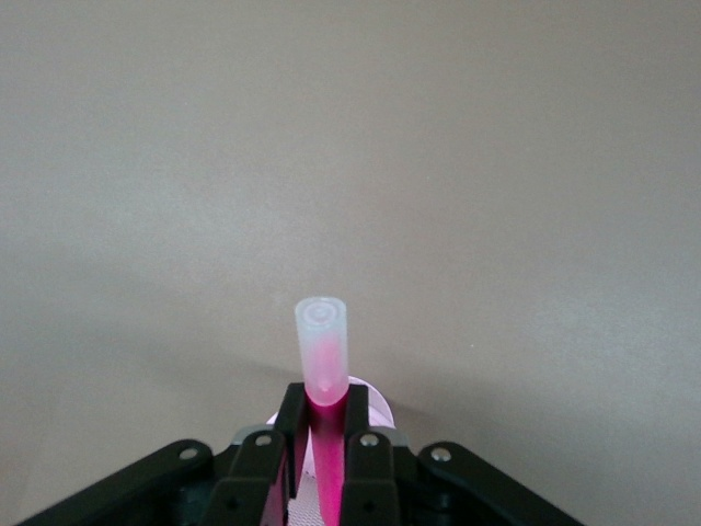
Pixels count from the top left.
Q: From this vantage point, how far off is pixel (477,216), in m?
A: The camera is 0.33 metres from pixel (477,216).
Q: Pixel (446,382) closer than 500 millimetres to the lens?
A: yes
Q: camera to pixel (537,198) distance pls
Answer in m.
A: The camera is 0.33 metres from pixel (537,198).
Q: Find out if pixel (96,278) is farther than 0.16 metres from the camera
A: yes
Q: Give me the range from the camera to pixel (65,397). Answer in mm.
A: Roughly 326 millimetres from the viewpoint.
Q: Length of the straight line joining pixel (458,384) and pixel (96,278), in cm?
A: Roughly 29 centimetres.
